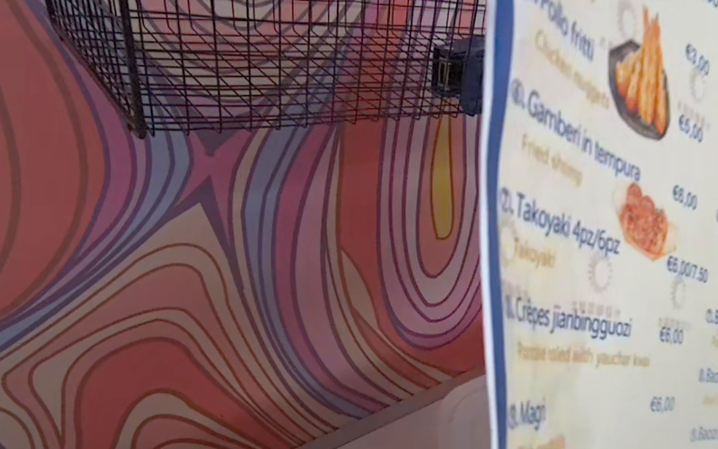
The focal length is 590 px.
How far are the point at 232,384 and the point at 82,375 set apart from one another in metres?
0.12

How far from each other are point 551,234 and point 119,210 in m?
0.41

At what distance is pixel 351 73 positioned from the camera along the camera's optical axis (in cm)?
52.1

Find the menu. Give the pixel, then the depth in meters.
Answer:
(704, 222), 0.144 meters

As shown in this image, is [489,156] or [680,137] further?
[680,137]

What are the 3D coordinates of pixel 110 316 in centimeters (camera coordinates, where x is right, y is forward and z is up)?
(-18.0, 49.5, -7.0)

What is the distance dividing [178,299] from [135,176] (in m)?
0.10

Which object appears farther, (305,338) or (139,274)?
(305,338)

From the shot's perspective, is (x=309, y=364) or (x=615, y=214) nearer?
(x=615, y=214)

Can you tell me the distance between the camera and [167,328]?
52.2 centimetres

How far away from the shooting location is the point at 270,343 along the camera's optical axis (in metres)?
0.58

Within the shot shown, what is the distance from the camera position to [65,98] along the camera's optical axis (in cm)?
43.4

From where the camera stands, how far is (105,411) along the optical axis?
0.52 metres

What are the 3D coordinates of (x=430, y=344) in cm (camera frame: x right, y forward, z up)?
(8.7, 68.9, -13.5)

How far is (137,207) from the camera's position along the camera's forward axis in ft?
1.57

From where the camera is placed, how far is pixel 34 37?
41.6cm

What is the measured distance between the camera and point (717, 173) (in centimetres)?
14.5

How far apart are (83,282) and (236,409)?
180mm
